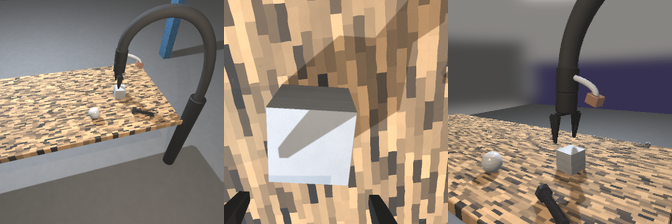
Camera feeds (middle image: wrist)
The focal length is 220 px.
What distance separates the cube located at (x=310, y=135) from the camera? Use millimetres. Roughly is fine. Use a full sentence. In this image, the depth of the cube located at (x=310, y=135) is roughly 145 mm.
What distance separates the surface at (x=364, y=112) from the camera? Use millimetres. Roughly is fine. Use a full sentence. In this image, the depth of the surface at (x=364, y=112) is roughly 202 mm.
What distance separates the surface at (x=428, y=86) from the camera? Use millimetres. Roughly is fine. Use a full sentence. In this image, the depth of the surface at (x=428, y=86) is roughly 196 mm.
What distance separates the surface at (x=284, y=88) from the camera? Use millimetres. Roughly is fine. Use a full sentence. In this image, the depth of the surface at (x=284, y=88) is roughly 178 mm.
